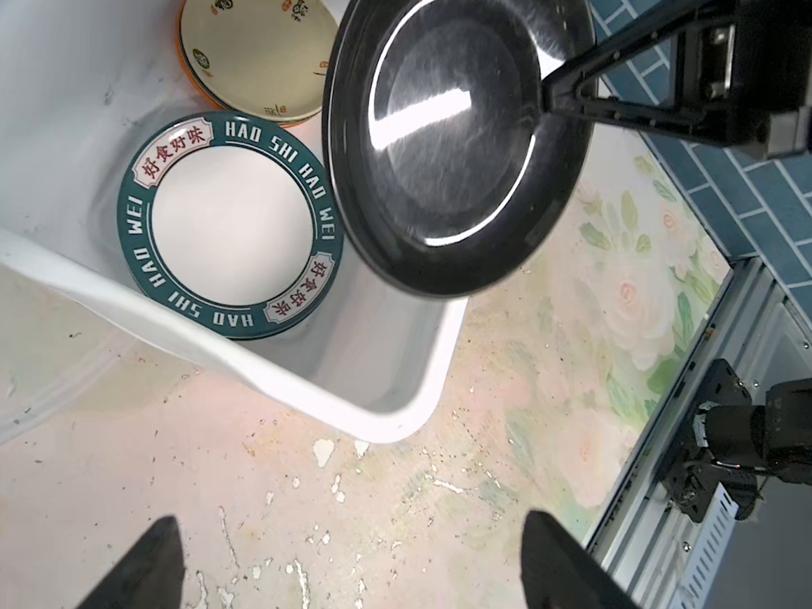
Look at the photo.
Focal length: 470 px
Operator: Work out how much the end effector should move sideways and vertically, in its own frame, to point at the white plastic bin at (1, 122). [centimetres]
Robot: Move 19.4 centimetres left and 3.5 centimetres up.
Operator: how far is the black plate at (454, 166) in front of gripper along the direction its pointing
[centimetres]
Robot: Roughly 14.5 centimetres.
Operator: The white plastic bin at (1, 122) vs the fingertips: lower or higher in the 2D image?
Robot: In the 2D image, the white plastic bin at (1, 122) appears higher than the fingertips.
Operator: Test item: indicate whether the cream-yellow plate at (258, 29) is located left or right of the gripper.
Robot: For the cream-yellow plate at (258, 29), it's left.
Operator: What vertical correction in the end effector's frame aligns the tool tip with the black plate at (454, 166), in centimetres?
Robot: Go 2.9 centimetres up.
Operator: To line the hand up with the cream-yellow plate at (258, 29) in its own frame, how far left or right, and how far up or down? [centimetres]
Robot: It's 8.0 centimetres left and 7.3 centimetres up.
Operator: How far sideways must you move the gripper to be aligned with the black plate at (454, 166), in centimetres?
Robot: Just about 4.9 centimetres right.
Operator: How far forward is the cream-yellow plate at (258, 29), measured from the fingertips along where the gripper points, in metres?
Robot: Something like 0.424 metres.
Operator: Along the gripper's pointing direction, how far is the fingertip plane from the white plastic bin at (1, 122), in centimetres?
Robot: Still 21.4 centimetres.
